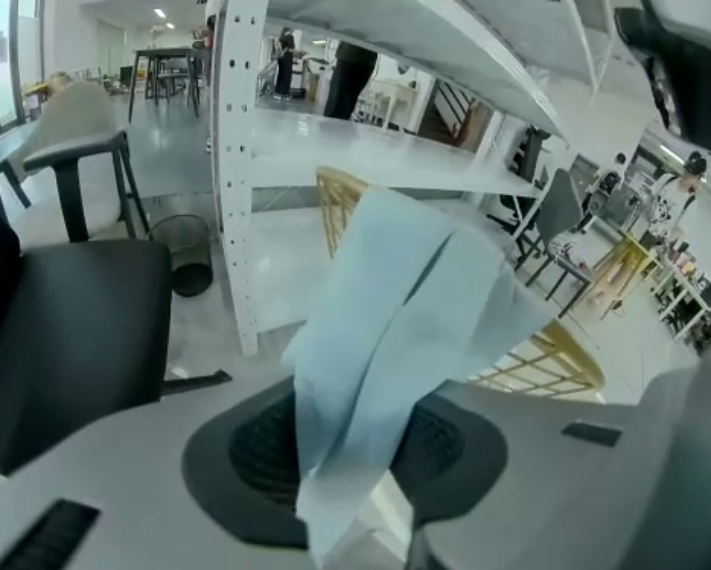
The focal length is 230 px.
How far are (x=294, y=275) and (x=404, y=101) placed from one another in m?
3.887

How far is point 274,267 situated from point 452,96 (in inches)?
218.71

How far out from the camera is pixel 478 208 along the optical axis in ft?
6.300

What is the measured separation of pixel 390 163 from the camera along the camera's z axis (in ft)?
1.673

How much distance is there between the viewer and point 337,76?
55.43 inches

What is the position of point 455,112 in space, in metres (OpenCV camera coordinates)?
(2.288, -3.680, 3.962)

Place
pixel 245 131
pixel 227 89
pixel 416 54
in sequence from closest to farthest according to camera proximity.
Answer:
pixel 227 89 → pixel 245 131 → pixel 416 54

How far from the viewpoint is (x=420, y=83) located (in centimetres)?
280.2

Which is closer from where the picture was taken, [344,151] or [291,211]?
[344,151]

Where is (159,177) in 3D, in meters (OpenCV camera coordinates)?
(-0.958, -0.494, 0.811)

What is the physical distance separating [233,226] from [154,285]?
8.39 inches

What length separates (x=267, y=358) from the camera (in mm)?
765

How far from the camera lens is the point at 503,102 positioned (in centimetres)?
96.4

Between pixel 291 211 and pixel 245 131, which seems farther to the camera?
pixel 291 211

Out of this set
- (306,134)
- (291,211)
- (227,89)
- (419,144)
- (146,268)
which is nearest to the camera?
(227,89)

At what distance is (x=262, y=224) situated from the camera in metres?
0.972

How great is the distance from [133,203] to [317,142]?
796 millimetres

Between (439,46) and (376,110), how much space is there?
150.69 inches

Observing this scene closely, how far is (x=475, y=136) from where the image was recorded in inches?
92.51

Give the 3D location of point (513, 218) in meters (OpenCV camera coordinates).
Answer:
(1.486, -0.569, 1.862)

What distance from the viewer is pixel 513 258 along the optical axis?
1.836m

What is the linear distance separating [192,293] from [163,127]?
179.2cm
